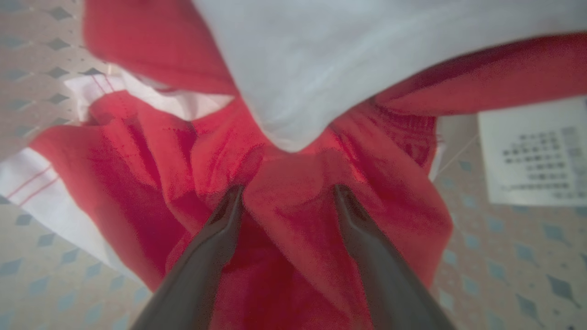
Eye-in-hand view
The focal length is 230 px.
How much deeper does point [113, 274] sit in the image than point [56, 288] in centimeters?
~2.0 cm.
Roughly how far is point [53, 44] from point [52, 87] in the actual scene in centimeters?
~1.9 cm.
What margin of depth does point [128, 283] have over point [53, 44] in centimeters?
~4.6 cm.
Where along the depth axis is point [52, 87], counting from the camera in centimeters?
~8.6 cm.
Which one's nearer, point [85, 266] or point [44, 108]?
Point [44, 108].
